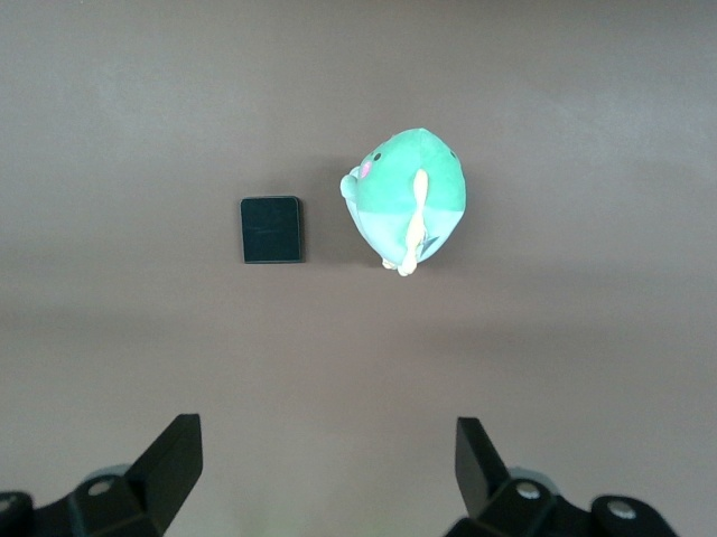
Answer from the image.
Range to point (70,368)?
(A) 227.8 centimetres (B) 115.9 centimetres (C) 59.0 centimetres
C
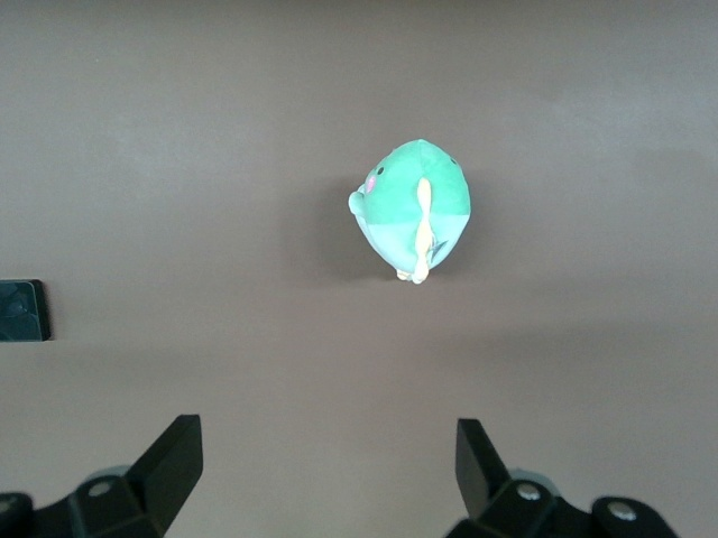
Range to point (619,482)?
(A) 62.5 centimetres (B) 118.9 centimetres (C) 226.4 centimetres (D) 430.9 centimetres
A
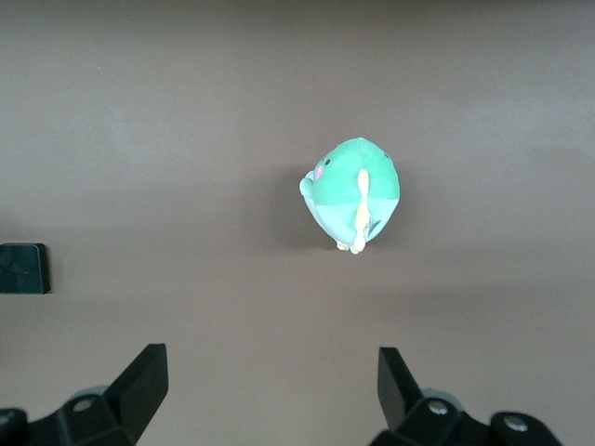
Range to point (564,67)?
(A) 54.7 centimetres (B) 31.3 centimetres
A
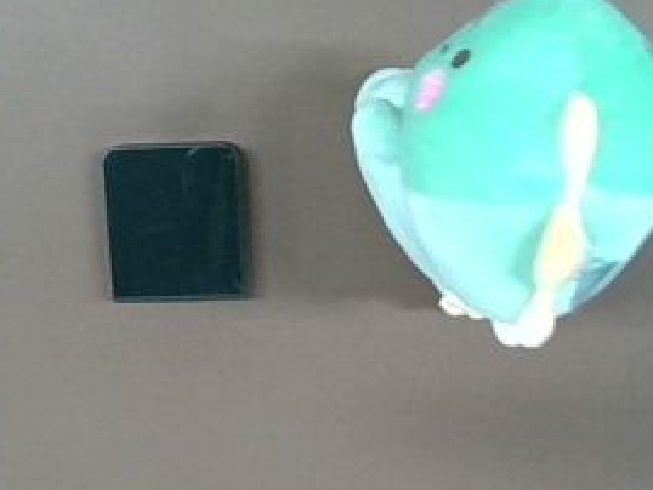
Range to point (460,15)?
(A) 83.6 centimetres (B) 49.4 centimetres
B
